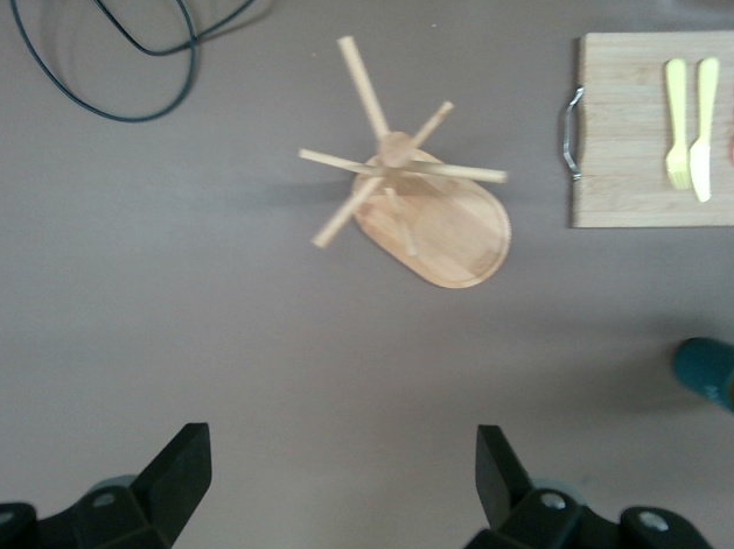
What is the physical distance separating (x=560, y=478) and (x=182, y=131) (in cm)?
69.7

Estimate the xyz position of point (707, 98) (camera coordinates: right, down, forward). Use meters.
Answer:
(0.423, -0.219, 0.556)

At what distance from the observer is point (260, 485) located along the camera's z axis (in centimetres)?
63.0

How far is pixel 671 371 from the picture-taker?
24.18 inches

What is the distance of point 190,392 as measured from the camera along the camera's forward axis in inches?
24.23

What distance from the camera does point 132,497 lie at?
111 millimetres

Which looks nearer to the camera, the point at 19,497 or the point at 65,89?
the point at 65,89

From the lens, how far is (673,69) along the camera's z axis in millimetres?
550

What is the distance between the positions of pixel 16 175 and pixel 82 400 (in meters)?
0.309

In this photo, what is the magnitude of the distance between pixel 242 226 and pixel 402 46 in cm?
30.6

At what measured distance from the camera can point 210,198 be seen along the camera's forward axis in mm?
588

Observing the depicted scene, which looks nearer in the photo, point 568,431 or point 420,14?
point 420,14

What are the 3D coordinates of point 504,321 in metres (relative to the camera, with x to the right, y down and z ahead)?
(0.185, 0.063, 0.606)

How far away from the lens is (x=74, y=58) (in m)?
0.570

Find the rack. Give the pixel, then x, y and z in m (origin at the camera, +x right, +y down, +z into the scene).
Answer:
[427, 205], at (0.078, -0.088, 0.580)

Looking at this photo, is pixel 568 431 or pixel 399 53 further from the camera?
pixel 568 431

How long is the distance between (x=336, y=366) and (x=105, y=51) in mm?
498

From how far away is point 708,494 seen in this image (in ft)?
2.078
